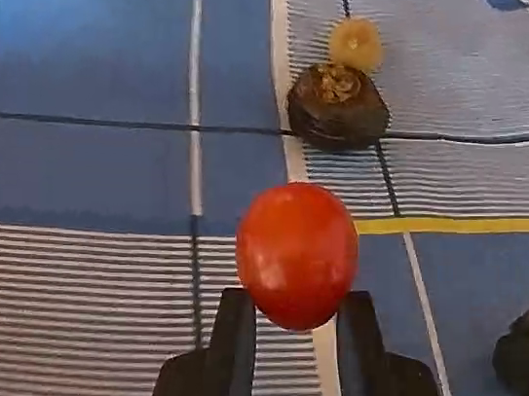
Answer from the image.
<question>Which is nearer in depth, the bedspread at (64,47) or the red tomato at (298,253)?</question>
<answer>red tomato</answer>
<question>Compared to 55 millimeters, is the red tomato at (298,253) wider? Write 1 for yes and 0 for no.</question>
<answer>0</answer>
